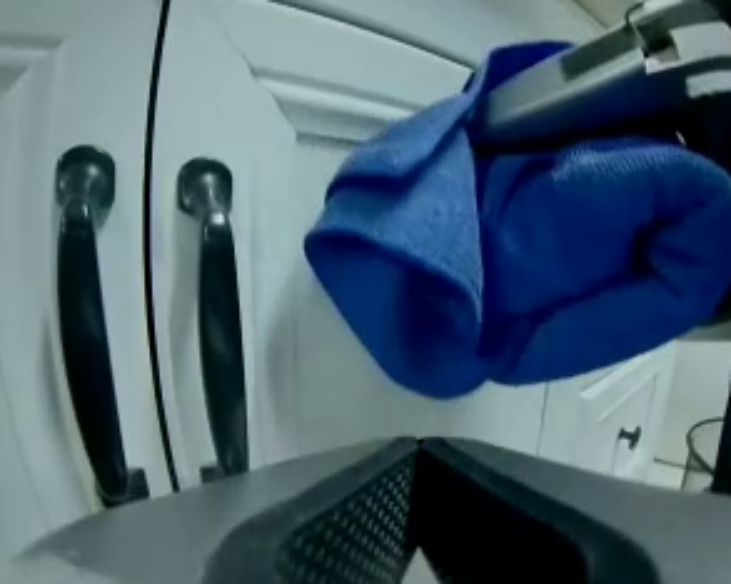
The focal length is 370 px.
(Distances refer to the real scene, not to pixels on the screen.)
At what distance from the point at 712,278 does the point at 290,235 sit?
141 millimetres

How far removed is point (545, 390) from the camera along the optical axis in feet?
0.83

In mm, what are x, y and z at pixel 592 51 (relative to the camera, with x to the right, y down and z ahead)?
(83, -88, 106)

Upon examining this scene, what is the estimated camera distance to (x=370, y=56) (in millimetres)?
137

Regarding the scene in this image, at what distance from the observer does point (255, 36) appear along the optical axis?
11.3cm

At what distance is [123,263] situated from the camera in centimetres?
10.9

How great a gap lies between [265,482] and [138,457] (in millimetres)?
67

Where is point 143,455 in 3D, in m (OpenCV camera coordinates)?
(-0.078, 0.058, 0.120)

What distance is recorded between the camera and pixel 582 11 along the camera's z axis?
0.696 feet

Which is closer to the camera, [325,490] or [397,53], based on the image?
[325,490]

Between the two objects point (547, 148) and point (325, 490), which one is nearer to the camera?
point (325, 490)

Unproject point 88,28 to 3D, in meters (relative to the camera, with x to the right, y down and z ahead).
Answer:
(-0.090, -0.079, 0.088)

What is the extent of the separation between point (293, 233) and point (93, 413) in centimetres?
8.7

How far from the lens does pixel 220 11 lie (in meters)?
0.11

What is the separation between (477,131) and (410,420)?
5.54 inches

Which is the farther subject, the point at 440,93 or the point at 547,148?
the point at 440,93

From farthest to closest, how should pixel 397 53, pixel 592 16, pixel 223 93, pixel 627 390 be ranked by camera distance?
1. pixel 627 390
2. pixel 592 16
3. pixel 397 53
4. pixel 223 93

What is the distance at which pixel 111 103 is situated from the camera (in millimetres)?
98

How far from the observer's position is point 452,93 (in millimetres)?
162

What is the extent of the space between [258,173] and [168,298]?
52 mm

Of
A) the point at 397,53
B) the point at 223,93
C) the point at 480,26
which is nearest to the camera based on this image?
the point at 223,93

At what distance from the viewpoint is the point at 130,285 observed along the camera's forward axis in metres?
0.11

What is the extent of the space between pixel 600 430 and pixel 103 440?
1.252 feet
